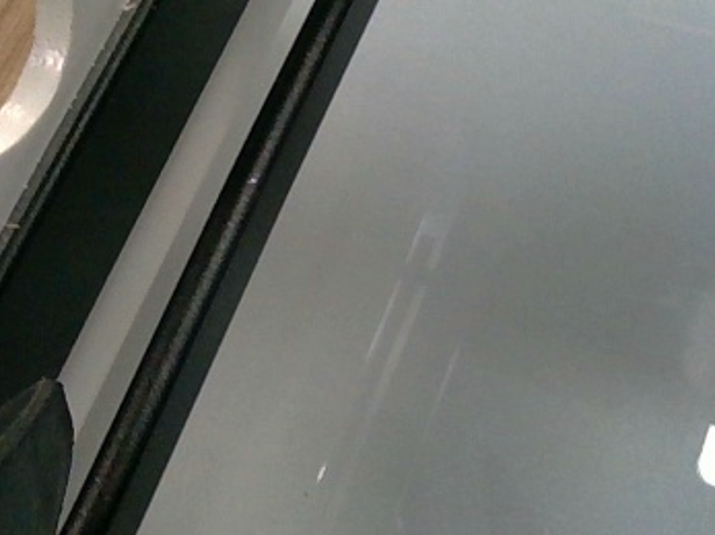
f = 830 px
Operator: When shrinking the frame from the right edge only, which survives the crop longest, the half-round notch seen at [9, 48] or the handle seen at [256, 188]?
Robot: the half-round notch
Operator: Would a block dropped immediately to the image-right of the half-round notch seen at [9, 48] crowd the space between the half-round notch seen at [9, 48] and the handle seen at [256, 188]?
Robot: yes
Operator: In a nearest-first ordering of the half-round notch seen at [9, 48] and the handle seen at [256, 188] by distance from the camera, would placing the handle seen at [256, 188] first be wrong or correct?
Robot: correct
